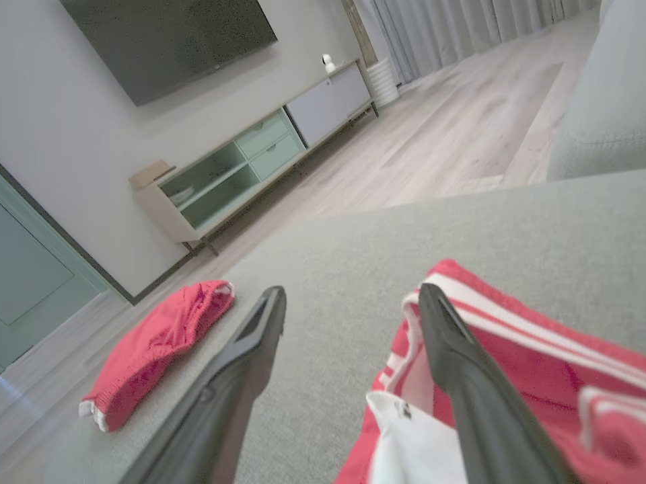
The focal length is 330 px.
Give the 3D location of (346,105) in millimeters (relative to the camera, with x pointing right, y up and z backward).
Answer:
(186, 1063, -2681)

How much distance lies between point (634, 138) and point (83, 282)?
3041 mm

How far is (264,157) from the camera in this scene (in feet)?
7.174

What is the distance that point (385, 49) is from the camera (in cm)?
354.5

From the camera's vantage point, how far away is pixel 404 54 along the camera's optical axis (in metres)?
3.551

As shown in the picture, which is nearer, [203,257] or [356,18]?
[203,257]

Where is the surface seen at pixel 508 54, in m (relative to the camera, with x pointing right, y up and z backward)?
(1.389, 1.412, -2.471)

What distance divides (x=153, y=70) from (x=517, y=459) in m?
2.445

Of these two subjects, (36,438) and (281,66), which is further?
(281,66)

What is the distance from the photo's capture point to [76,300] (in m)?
2.505

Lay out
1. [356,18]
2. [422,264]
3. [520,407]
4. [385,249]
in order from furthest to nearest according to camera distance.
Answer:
[356,18]
[385,249]
[422,264]
[520,407]

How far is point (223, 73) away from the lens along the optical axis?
7.787 ft

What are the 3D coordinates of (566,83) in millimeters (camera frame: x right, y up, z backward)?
(1097, 723, -1453)

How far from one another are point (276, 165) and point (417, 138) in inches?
35.87

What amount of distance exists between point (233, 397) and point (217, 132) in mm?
2474

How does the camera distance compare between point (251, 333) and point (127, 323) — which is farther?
point (127, 323)

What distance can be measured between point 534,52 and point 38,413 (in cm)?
342.6

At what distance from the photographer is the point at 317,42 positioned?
288.5 centimetres

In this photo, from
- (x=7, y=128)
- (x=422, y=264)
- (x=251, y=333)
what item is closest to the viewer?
(x=251, y=333)

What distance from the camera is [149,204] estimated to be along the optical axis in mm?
1929

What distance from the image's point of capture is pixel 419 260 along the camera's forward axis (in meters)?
0.272

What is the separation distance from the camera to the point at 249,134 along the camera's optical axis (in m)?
2.124

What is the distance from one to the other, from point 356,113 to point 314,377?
279.4 centimetres
